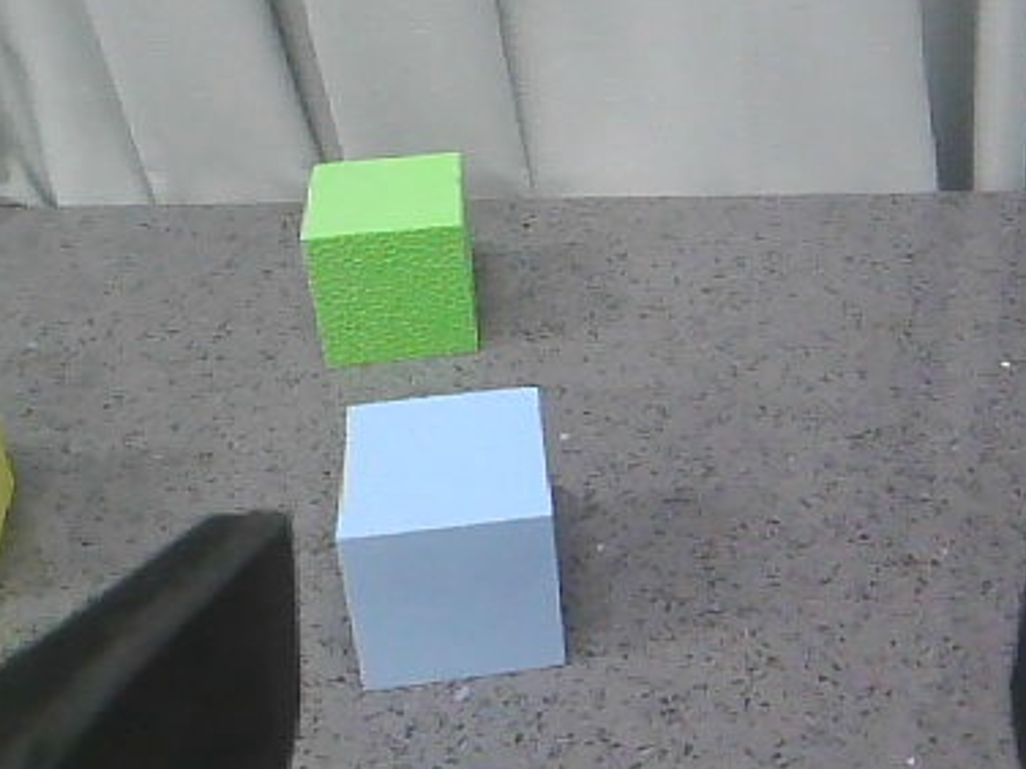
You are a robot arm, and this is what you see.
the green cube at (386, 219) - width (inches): 2.4
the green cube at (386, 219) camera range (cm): 51.3
